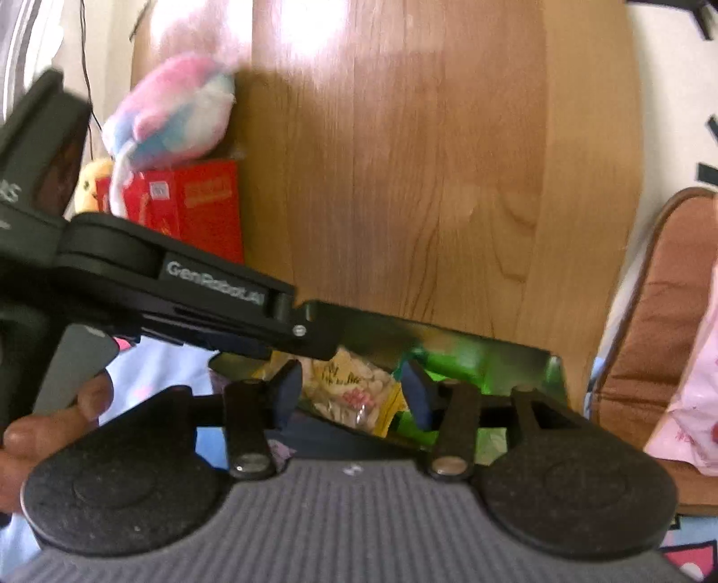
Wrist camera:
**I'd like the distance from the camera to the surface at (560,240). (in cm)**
About 24.2 centimeters

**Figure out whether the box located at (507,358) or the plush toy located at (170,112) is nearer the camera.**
The box

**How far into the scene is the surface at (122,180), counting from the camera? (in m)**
About 0.267 meters

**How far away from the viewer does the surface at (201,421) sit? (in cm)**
About 8.0 centimeters

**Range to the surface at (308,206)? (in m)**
About 0.350 meters

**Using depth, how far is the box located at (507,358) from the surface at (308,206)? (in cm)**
About 24.8 centimeters

